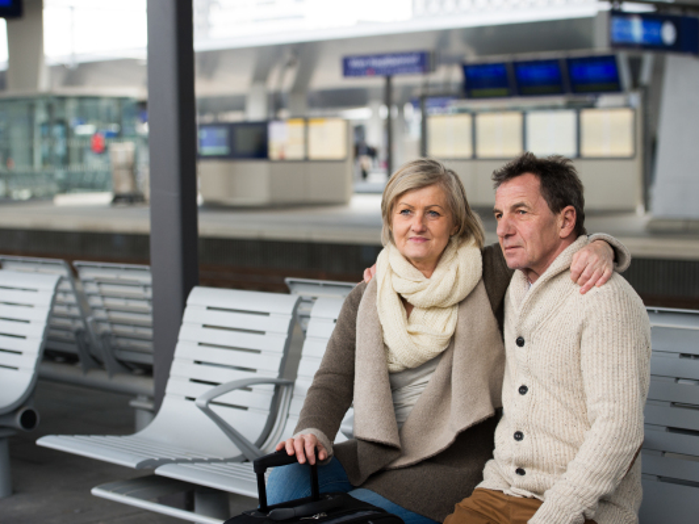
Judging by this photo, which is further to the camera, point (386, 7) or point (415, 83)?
point (415, 83)

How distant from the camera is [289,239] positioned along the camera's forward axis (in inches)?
481

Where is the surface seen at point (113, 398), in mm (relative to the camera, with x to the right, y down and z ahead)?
(-1663, 964, 6667)

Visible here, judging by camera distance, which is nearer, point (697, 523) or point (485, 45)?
point (697, 523)

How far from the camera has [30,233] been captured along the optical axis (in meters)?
15.8

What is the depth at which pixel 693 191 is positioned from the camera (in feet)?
43.1

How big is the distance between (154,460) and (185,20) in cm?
199

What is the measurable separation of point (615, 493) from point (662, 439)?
57 centimetres

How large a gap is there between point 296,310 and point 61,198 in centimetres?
2319

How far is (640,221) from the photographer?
14.7 meters

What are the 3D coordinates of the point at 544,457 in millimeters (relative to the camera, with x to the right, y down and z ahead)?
(496, 498, 2422)

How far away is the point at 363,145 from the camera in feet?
155

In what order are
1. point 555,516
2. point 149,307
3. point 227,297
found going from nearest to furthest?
point 555,516 → point 227,297 → point 149,307

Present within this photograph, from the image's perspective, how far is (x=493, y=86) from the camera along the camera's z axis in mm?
20487

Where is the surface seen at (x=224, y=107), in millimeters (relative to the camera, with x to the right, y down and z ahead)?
(-6572, -8121, 49593)

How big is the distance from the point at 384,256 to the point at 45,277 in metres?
2.29

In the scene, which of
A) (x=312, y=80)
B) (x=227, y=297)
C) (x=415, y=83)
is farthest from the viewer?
(x=415, y=83)

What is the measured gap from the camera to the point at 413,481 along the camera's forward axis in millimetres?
2736

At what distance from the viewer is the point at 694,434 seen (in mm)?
2864

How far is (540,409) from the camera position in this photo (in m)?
2.43

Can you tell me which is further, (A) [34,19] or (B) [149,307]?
(A) [34,19]

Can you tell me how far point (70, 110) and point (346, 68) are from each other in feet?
25.4

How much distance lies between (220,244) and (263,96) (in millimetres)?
21666
